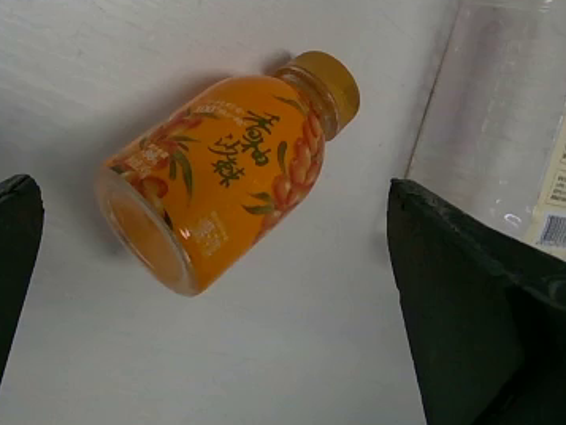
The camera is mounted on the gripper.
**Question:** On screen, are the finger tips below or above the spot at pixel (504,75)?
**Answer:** Below.

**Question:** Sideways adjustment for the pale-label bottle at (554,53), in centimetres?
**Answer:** 15.5 centimetres right.

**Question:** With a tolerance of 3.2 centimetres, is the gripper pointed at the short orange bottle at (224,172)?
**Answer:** Nope.

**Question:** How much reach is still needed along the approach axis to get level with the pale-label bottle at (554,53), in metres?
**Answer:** 0.128 metres.

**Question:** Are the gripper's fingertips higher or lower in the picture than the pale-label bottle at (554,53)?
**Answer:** Lower.

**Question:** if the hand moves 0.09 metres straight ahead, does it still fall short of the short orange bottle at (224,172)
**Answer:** Nope.

